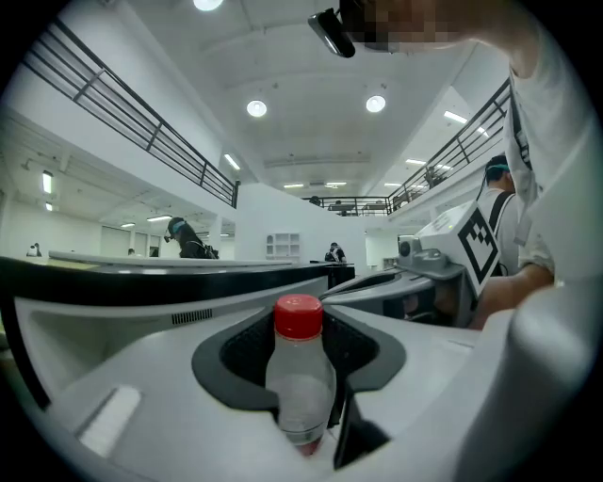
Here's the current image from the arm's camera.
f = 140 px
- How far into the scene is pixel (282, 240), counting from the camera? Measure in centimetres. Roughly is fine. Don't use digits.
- Four hundred four centimetres.
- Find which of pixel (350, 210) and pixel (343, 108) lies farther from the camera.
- Pixel (350, 210).
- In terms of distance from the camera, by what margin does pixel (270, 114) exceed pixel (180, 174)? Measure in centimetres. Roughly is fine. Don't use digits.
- One hundred fifty-eight centimetres.
